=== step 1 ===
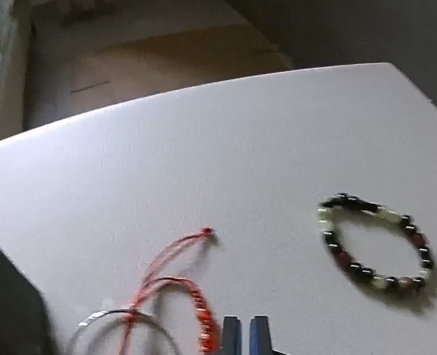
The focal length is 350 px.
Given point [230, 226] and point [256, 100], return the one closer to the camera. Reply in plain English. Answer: For point [230, 226] versus point [256, 100], closer to the camera is point [230, 226].
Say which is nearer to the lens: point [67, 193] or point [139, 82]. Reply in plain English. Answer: Checking point [67, 193] against point [139, 82], the one with less depth is point [67, 193].
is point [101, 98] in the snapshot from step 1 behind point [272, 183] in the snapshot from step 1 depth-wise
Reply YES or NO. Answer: YES.
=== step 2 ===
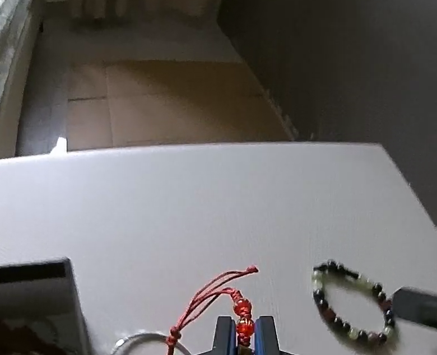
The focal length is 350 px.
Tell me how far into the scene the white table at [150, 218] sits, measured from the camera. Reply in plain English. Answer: The depth of the white table at [150, 218] is 223 millimeters.
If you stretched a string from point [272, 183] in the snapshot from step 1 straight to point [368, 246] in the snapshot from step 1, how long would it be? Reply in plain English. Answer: Point [368, 246] in the snapshot from step 1 lies at a distance from point [272, 183] in the snapshot from step 1 of about 64 millimeters.
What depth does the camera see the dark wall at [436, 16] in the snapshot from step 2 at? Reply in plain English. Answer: The camera sees the dark wall at [436, 16] in the snapshot from step 2 at a depth of 571 millimeters.
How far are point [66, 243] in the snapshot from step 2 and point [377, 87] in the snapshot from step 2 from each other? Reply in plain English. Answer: The segment joining point [66, 243] in the snapshot from step 2 and point [377, 87] in the snapshot from step 2 has a length of 774 millimeters.
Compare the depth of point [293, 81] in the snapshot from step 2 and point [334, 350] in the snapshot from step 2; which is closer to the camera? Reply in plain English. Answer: Between point [293, 81] in the snapshot from step 2 and point [334, 350] in the snapshot from step 2, the one closer to the camera is point [334, 350] in the snapshot from step 2.
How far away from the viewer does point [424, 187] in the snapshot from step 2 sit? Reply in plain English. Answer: The photo places point [424, 187] in the snapshot from step 2 at a depth of 639 millimeters.
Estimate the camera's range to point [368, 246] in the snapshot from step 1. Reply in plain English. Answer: The distance from the camera to point [368, 246] in the snapshot from step 1 is 169 millimeters.
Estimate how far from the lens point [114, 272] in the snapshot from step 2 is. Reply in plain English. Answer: The photo places point [114, 272] in the snapshot from step 2 at a depth of 191 millimeters.
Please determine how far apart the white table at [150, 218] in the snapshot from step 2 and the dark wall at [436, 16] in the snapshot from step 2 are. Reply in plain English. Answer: The 3D distance between the white table at [150, 218] in the snapshot from step 2 and the dark wall at [436, 16] in the snapshot from step 2 comes to 719 millimeters.
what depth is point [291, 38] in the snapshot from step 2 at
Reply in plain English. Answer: The estimated depth of point [291, 38] in the snapshot from step 2 from the camera is 1059 millimeters.
